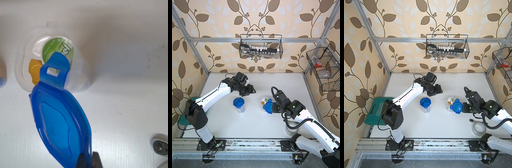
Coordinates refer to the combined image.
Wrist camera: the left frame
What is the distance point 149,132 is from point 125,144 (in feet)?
0.17

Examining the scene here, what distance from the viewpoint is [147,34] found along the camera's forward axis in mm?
267

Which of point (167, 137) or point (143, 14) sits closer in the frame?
point (167, 137)

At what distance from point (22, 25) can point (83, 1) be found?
0.532 feet

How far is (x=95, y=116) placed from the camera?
0.28 meters

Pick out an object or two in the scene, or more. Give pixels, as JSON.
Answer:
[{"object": "toiletries", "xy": [56, 49]}, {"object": "open jar", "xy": [79, 81]}, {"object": "blue lid", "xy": [58, 121]}]

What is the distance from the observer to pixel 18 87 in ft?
1.07

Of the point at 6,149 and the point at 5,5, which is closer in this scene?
the point at 6,149

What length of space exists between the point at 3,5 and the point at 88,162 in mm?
420

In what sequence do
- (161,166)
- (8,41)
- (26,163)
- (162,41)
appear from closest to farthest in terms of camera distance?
(161,166) → (162,41) → (26,163) → (8,41)

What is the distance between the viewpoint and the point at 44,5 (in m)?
0.33

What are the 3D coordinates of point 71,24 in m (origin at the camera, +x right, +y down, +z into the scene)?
(-0.027, -0.128, 0.306)

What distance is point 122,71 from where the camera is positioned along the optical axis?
273 mm

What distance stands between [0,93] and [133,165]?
342mm

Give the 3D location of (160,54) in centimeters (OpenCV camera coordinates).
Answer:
(15.2, -5.4, 25.9)

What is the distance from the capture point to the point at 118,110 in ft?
0.88

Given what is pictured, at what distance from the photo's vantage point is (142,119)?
257 millimetres

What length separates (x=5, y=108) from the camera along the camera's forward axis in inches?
12.98
